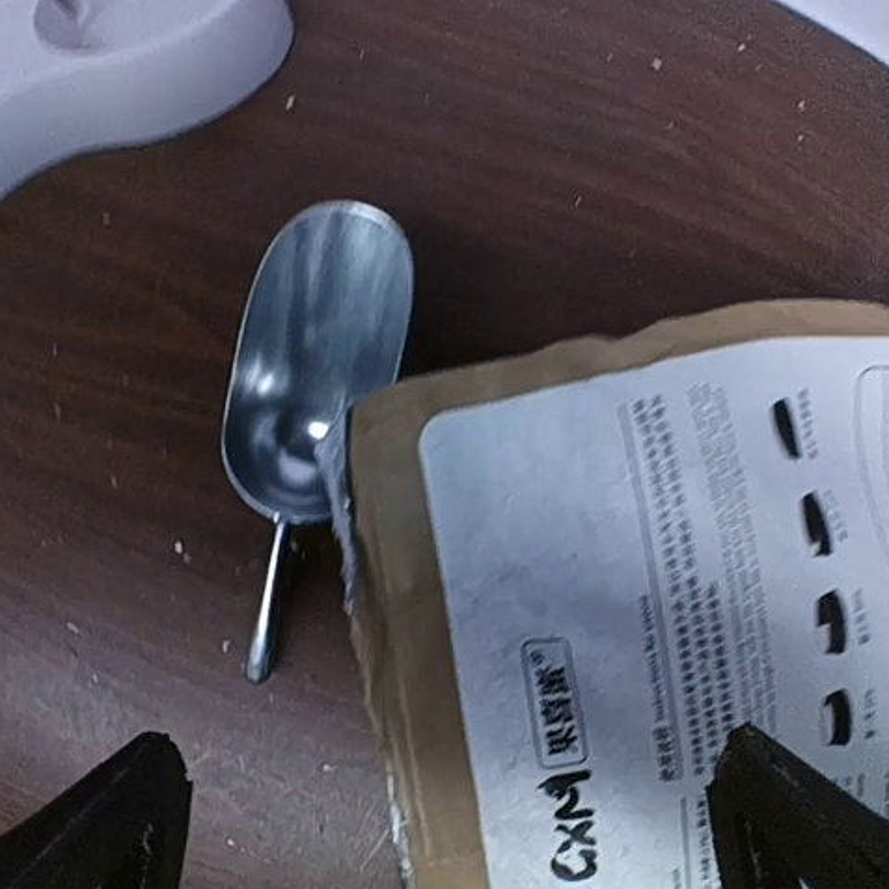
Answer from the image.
Operator: Check whether the end effector's approach axis comes within 2.5 cm of the metal scoop at x=325, y=325. True or false?
Robot: false
Operator: Along the approach axis, how far is the metal scoop at x=325, y=325 ahead of the jaws, in cm?
Robot: around 15.2 cm
